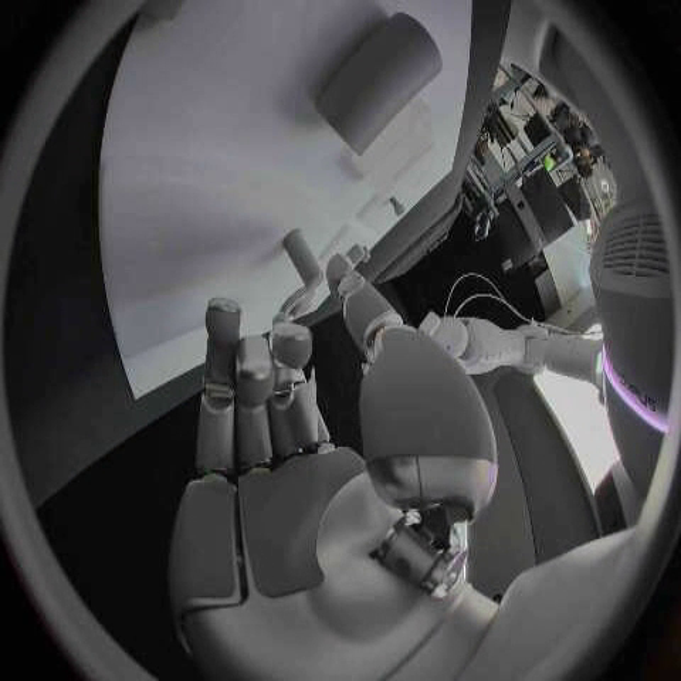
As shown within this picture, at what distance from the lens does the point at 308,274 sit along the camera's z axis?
13.7 centimetres

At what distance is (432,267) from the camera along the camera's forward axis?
2.980 meters

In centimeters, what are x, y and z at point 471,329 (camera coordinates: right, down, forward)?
(31.8, -1.7, 37.7)

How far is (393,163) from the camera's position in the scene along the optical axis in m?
0.151

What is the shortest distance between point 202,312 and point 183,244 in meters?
0.068

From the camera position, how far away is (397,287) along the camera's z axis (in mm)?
3424

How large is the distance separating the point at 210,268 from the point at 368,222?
0.667 ft

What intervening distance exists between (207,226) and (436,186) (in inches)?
14.73

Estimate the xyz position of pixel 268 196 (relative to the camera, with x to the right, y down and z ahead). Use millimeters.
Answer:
(-42, -72, 103)

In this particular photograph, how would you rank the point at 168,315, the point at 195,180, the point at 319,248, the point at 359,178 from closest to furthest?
the point at 195,180 → the point at 168,315 → the point at 359,178 → the point at 319,248

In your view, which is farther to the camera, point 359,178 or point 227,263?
point 359,178

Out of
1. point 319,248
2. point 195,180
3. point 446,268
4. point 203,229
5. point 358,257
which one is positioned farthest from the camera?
point 446,268

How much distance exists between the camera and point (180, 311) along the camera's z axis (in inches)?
4.53

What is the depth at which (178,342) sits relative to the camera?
13.7 centimetres

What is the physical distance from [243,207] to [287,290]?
0.149 meters

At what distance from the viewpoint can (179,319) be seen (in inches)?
4.71

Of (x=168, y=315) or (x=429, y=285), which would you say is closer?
(x=168, y=315)

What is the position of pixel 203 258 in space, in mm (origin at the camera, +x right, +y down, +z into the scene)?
(-85, -41, 100)

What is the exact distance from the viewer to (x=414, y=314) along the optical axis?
10.887 ft

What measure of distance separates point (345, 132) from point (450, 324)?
0.383 metres

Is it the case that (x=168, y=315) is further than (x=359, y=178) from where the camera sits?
No

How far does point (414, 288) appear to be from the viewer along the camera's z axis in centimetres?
323.4

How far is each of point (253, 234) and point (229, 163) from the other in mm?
51
